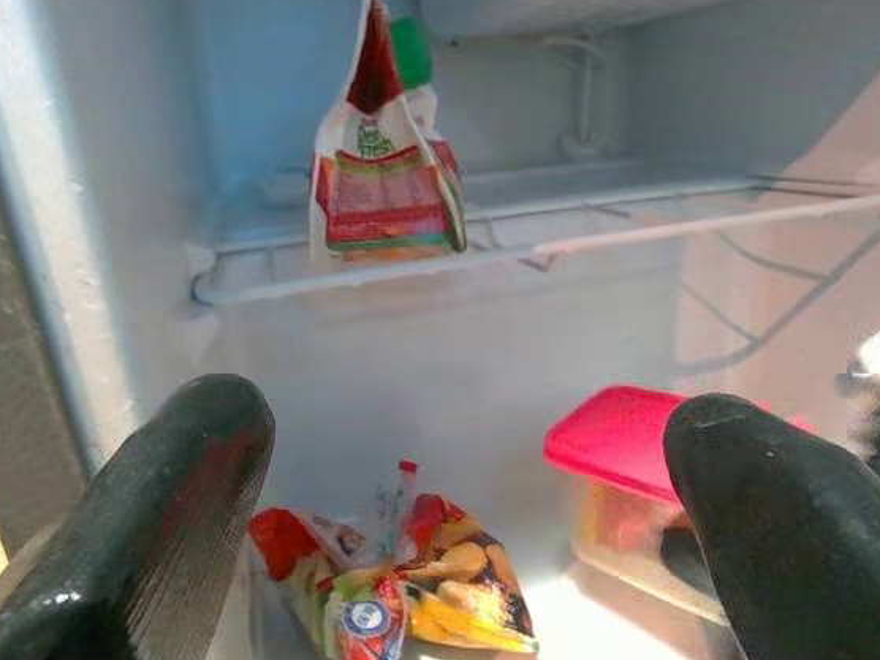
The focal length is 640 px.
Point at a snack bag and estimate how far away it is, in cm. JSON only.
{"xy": [464, 594], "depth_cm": 27.3}
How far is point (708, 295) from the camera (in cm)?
40.9
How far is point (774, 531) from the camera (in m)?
0.074
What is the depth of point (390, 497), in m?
0.325
